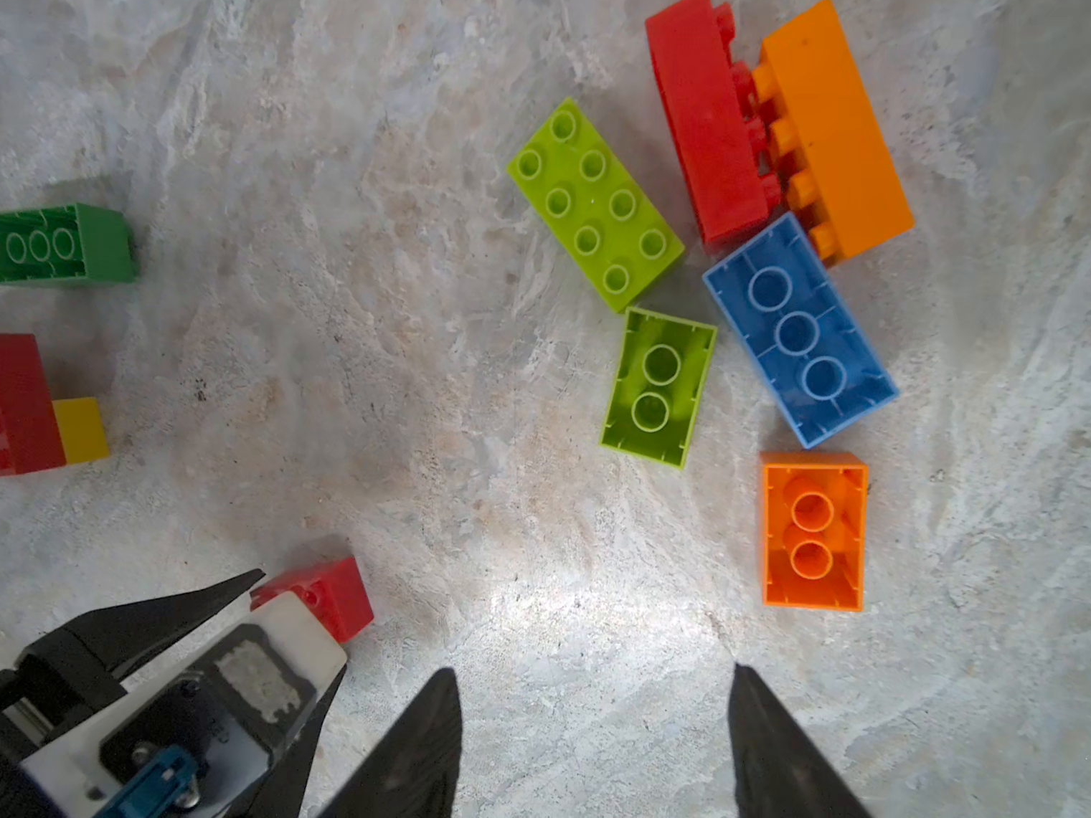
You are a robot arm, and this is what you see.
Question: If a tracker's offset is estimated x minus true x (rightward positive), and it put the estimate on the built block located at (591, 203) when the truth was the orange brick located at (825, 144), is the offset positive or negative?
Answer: Negative.

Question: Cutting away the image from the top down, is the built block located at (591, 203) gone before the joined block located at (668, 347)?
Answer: Yes.

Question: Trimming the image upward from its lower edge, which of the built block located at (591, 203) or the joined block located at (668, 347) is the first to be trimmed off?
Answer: The joined block.

